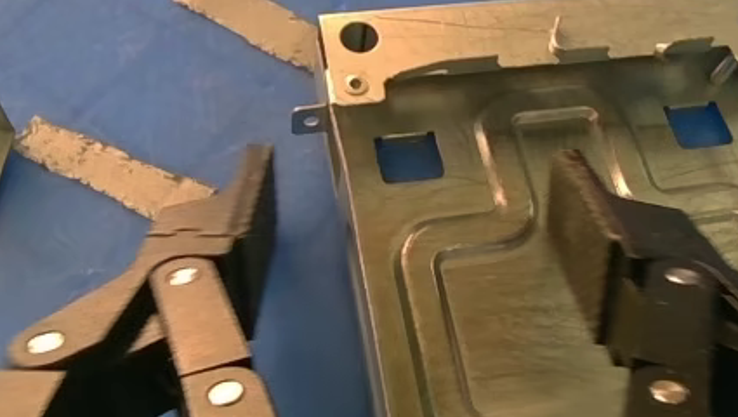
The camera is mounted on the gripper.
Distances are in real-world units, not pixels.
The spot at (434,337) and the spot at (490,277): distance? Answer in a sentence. The distance of the spot at (434,337) from the spot at (490,277) is about 19 millimeters.
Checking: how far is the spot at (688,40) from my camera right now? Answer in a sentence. The distance from the camera to the spot at (688,40) comes out to 183 millimeters.
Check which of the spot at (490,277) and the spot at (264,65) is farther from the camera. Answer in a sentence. Comparing how far the spot at (490,277) and the spot at (264,65) are from the camera, the farther is the spot at (264,65).
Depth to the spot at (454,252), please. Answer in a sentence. The camera sees the spot at (454,252) at a depth of 173 millimeters.
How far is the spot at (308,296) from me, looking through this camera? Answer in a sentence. From the lens, the spot at (308,296) is about 177 millimeters away.
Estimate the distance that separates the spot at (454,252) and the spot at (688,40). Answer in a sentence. As the crow flies, the spot at (454,252) to the spot at (688,40) is 79 millimeters.
